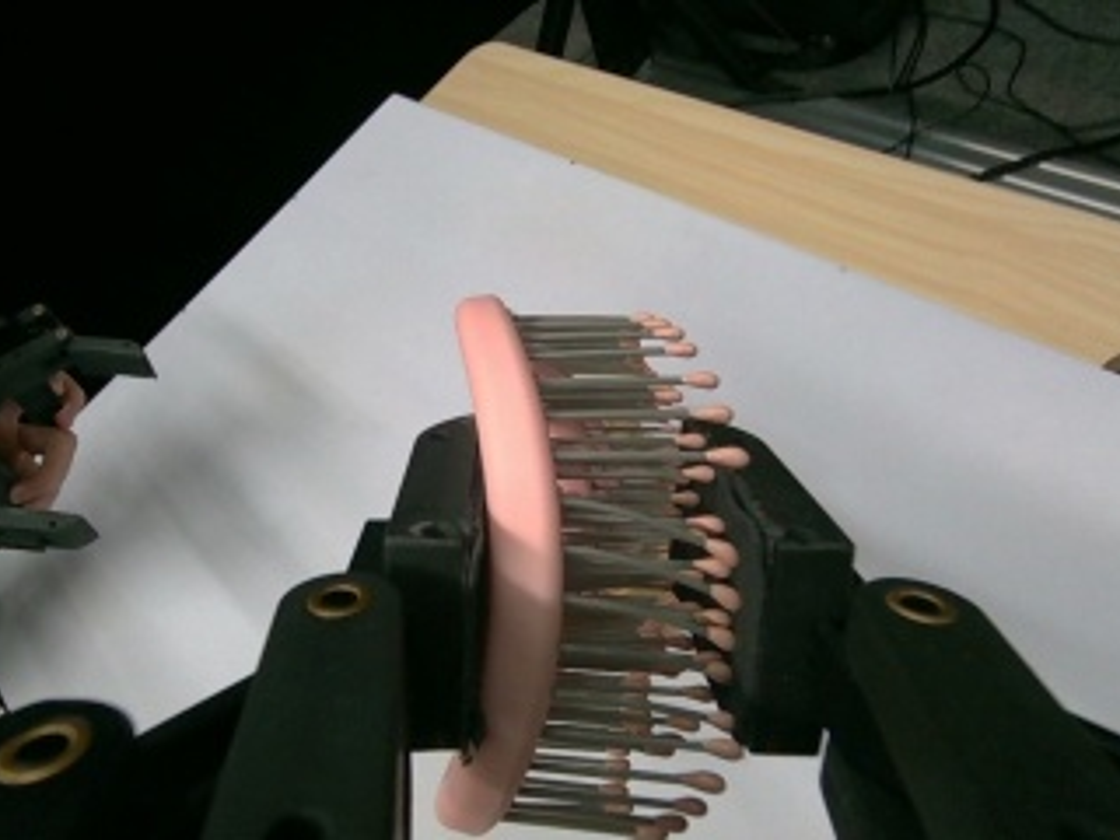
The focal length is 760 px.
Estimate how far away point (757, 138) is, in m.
0.50
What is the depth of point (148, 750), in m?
0.06
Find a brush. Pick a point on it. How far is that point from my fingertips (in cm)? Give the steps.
Where the fingertips would meet: at (566, 464), depth ~ 11.2 cm
Brush: at (614, 603), depth ~ 8.6 cm
Forward = object depth - fingertip depth = 8.6 - 11.2 = -2.6 cm
Right of the fingertips ~ 0.3 cm
Down from the fingertips ~ 1.4 cm
Total distance = sqrt(forward**2 + right**2 + down**2) = sqrt((-2.6)**2 + 0.3**2 + 1.4**2) = 3.0 cm
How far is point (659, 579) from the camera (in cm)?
8.6
